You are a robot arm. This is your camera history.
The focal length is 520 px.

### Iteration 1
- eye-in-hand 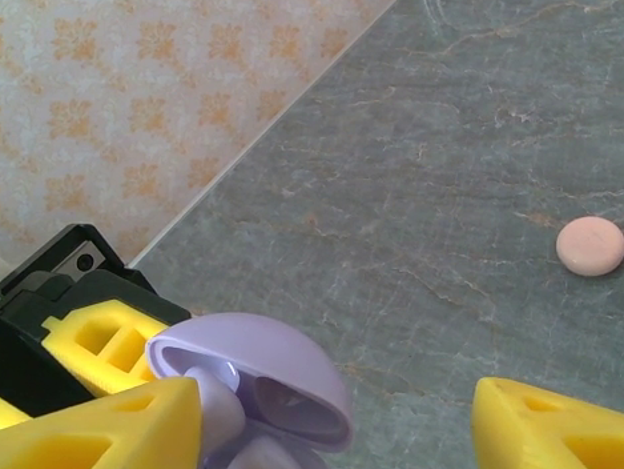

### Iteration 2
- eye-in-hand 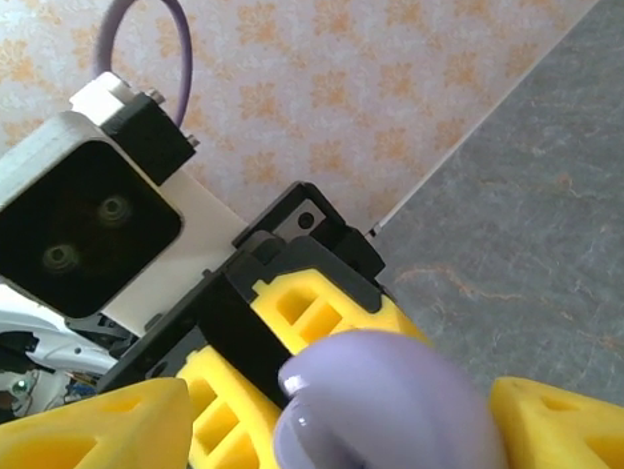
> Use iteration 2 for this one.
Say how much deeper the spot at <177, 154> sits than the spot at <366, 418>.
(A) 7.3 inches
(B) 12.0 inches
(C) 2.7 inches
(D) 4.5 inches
C
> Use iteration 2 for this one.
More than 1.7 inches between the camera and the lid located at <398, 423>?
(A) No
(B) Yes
B
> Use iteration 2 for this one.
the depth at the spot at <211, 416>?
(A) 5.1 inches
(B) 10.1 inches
A
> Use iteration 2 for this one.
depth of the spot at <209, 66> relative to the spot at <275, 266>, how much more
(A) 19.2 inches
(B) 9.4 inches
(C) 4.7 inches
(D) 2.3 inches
A
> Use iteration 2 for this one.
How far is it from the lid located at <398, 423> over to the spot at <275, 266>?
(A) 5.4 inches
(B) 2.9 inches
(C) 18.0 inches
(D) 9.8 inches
B
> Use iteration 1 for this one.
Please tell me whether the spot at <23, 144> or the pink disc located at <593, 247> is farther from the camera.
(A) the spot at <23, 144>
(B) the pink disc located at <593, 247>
A
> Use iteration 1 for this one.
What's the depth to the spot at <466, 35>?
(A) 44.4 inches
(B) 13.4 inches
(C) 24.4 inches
C
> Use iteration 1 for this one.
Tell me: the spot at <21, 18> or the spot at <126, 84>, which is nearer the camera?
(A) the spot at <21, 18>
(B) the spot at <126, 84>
A
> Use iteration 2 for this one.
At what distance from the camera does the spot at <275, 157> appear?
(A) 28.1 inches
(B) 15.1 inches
A
